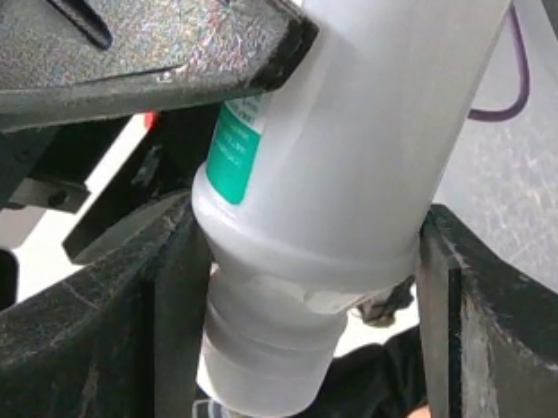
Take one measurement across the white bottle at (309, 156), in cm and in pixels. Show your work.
Physical size ≈ 3.9 cm
Edges: (217, 126), (431, 197)
Size in the image = sqrt((431 - 217)^2 + (197 - 126)^2) = 225 px
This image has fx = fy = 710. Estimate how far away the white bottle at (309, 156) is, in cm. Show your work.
Depth = focal length * physical size / size in the image = 710 * 3.9 / 225 = 12.3 cm
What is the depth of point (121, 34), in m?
0.12
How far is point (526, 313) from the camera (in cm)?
8.2
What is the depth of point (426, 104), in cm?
11.2
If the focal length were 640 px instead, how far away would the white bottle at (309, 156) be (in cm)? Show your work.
Depth = focal length * physical size / size in the image = 640 * 3.9 / 225 = 11.1 cm
